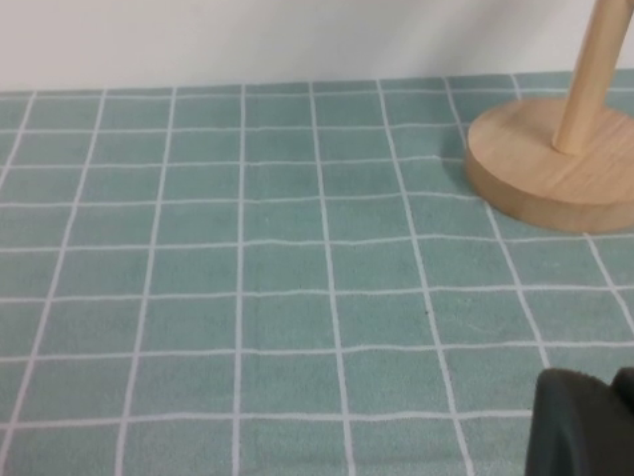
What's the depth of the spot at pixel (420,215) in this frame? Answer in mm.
485 millimeters
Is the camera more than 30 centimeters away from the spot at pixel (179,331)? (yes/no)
yes
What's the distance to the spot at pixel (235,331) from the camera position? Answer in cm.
40.6 centimeters
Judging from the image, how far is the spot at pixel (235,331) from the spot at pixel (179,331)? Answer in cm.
2.8 centimeters
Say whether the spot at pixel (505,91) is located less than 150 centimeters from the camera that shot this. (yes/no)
yes
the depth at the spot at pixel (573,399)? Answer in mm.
100 millimeters
